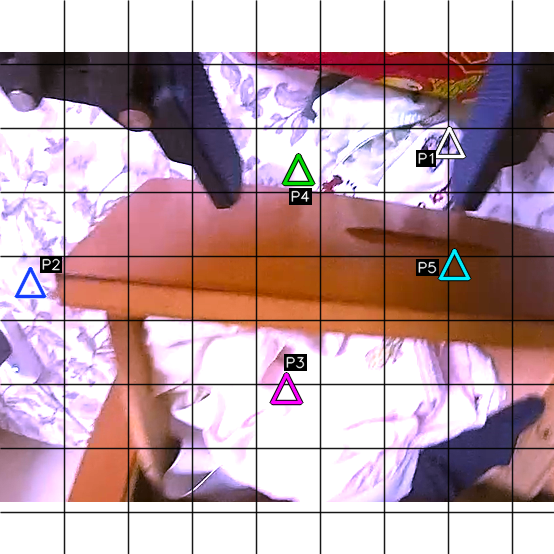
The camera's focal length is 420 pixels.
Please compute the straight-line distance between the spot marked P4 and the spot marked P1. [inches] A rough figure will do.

6 inches

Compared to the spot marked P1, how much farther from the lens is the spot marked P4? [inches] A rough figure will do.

3 inches

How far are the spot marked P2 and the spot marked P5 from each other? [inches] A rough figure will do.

20 inches

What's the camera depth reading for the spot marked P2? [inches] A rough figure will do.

19 inches

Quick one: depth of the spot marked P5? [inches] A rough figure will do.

8 inches

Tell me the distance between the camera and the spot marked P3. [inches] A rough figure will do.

10 inches

